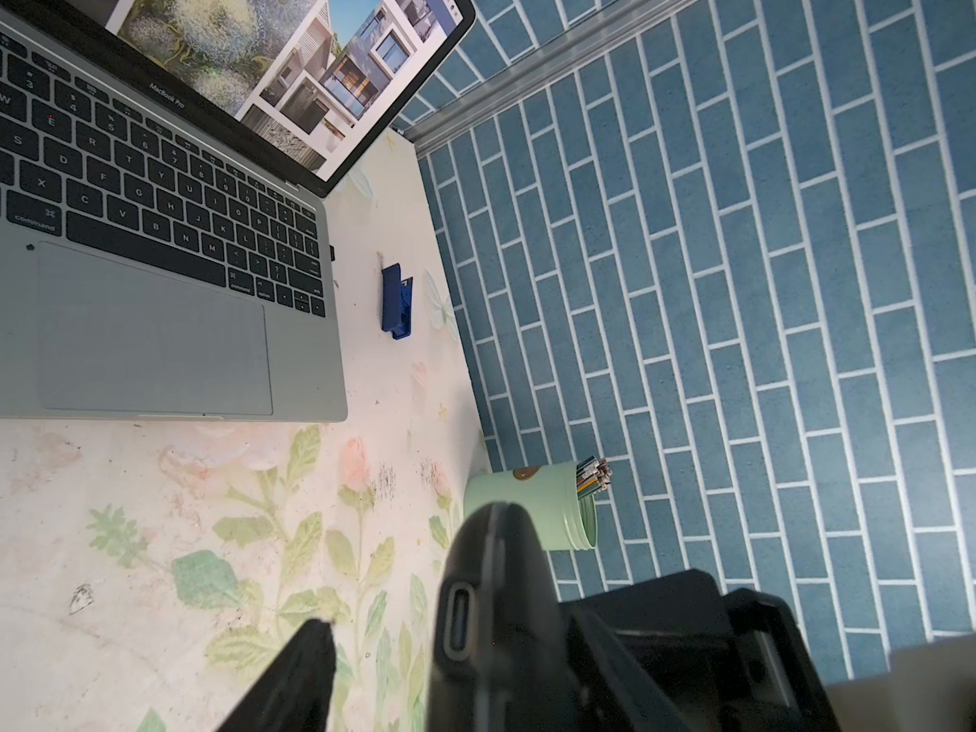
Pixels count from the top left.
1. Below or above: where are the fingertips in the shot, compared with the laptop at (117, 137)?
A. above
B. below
B. below
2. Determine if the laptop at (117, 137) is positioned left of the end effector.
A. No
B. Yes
B. Yes
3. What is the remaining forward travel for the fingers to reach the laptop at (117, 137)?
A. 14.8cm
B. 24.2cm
B. 24.2cm
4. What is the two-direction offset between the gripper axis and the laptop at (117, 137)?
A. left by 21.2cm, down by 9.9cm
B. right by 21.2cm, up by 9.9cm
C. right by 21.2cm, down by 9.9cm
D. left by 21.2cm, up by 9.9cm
D. left by 21.2cm, up by 9.9cm
